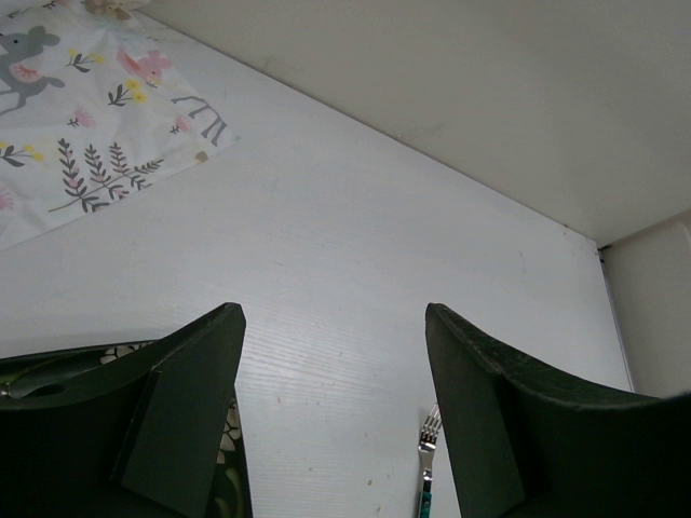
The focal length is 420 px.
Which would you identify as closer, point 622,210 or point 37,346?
point 37,346

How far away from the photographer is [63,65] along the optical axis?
429 millimetres

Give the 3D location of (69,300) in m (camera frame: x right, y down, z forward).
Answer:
(-0.237, 0.030, 0.355)

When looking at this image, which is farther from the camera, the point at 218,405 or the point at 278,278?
the point at 278,278

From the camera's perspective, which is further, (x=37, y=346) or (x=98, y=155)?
(x=98, y=155)

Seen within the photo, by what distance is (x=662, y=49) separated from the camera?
1.700 feet

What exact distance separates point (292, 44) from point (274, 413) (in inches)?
17.52

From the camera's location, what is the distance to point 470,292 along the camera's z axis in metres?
0.620

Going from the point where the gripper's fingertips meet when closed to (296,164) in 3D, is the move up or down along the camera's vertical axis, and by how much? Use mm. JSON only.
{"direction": "up", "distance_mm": 145}

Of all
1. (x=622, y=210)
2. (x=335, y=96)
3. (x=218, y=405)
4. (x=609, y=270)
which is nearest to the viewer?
(x=218, y=405)

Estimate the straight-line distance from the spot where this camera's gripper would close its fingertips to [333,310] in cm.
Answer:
34.1

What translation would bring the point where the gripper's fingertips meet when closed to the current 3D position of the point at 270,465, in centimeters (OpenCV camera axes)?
(-6.7, 17.1, 24.3)

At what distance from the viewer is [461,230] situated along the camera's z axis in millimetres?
665

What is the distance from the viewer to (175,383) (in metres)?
0.092

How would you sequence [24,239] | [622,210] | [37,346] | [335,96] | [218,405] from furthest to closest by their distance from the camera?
1. [622,210]
2. [335,96]
3. [24,239]
4. [37,346]
5. [218,405]

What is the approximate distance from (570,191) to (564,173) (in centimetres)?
6.0

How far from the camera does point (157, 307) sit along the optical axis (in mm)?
390

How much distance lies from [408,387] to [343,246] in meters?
0.189

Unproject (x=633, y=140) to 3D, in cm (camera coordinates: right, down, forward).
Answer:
(44.6, -19.5, 65.5)

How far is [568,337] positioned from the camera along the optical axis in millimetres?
722

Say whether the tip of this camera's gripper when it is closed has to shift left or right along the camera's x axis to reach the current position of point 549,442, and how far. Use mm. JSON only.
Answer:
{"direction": "right", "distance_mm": 33}

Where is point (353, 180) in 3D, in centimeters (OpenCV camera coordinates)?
(0.7, -11.6, 58.3)

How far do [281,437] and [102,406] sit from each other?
0.372 m

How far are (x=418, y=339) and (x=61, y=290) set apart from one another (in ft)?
1.270

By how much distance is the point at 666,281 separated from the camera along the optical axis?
824mm

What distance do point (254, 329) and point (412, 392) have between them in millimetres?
208

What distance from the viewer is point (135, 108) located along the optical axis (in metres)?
0.453
